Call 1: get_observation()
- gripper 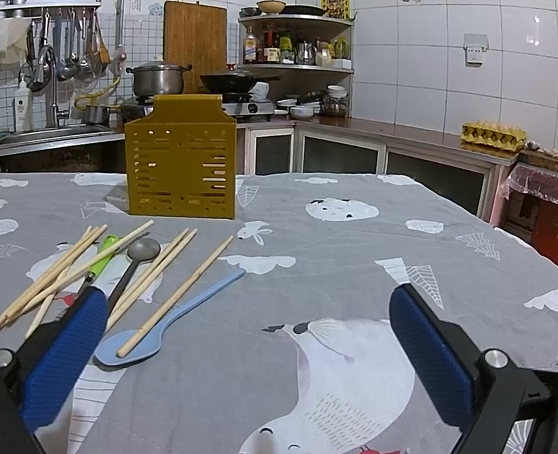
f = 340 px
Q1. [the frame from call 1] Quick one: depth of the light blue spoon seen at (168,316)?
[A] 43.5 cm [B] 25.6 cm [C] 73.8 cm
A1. B

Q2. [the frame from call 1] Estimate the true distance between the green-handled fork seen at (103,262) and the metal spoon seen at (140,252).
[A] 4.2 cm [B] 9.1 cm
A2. A

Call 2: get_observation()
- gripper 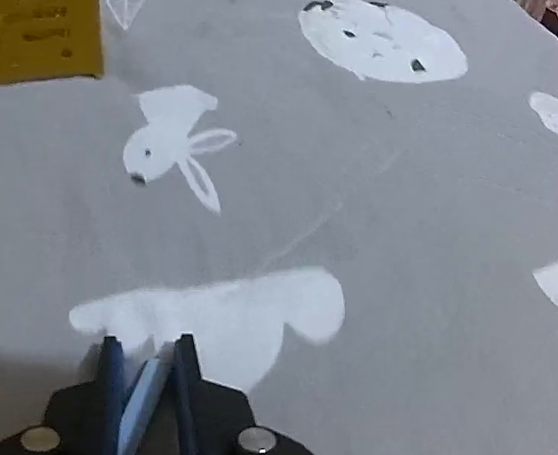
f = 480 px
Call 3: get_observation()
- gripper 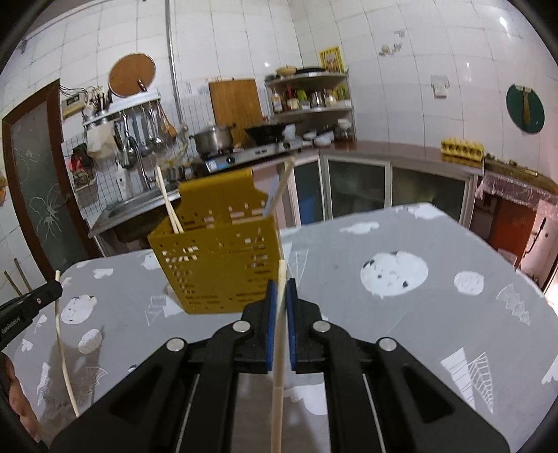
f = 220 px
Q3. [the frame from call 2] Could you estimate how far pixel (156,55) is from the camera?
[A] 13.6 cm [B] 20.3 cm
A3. B

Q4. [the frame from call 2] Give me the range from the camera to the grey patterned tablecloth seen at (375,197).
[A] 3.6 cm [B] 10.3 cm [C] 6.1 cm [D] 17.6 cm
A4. D

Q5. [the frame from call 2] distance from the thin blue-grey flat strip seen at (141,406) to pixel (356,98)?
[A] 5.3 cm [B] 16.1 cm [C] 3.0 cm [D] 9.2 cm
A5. B

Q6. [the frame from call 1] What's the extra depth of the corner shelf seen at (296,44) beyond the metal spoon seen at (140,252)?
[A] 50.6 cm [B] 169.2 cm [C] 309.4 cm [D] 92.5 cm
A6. B

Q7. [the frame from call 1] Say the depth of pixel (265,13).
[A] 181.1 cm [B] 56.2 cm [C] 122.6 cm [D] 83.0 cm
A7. A

